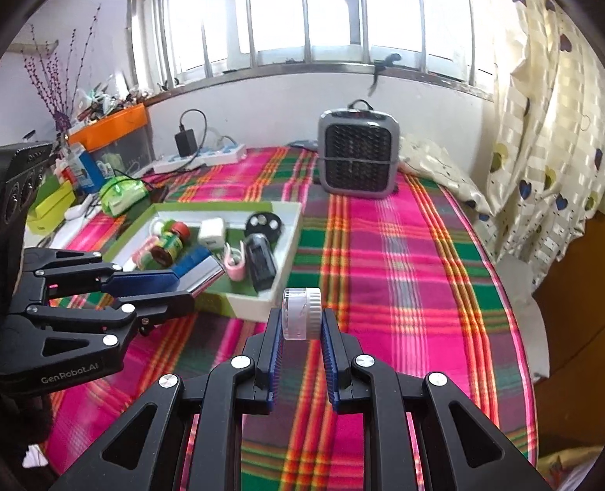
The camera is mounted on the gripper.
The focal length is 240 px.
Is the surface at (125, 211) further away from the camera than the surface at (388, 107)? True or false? False
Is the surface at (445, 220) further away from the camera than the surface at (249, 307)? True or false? True
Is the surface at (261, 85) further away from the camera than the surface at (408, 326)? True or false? True
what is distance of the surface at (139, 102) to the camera Roughly 50.7 centimetres
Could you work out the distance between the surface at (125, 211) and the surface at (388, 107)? Roughly 63.4 centimetres
